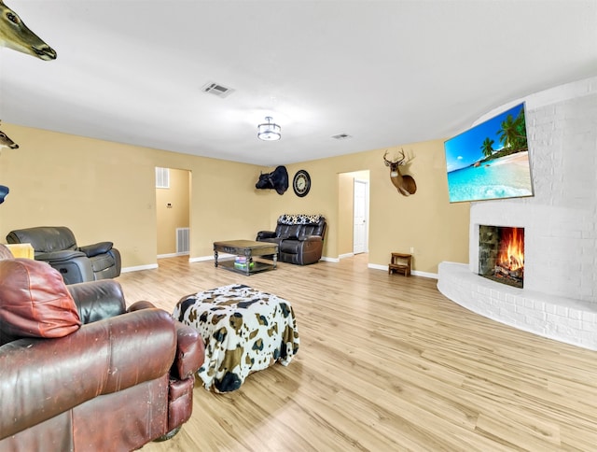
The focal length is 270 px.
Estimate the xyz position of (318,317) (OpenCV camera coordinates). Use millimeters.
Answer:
(225, 1033, 2990)

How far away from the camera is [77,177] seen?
15.4 feet

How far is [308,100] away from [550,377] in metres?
3.30

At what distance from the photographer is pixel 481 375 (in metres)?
1.93

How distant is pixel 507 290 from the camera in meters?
2.92

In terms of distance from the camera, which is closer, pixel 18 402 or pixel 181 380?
pixel 18 402

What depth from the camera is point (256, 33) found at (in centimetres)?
196

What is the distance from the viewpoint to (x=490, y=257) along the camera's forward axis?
3.63m

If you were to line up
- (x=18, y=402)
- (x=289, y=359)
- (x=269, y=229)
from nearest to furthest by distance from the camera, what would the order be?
(x=18, y=402)
(x=289, y=359)
(x=269, y=229)

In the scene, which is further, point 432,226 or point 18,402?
point 432,226

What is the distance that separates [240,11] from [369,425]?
8.68 feet

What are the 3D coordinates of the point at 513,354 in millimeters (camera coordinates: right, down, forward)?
(1800, 1074, 2227)

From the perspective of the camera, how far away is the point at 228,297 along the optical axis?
7.07ft

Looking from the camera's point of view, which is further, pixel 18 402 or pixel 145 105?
pixel 145 105

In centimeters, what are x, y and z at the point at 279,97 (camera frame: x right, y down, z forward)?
(-22, -146, 303)

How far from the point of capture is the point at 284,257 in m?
6.16

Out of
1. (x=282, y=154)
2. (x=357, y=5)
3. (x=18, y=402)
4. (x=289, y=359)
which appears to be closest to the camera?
(x=18, y=402)

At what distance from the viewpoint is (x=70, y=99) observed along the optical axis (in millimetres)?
3080

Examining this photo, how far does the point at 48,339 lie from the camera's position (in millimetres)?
991

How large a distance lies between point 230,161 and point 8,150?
393 cm

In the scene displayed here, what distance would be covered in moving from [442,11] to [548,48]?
3.72 ft

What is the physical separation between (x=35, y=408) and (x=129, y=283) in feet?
13.0

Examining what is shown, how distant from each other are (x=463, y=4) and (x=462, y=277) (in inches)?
117
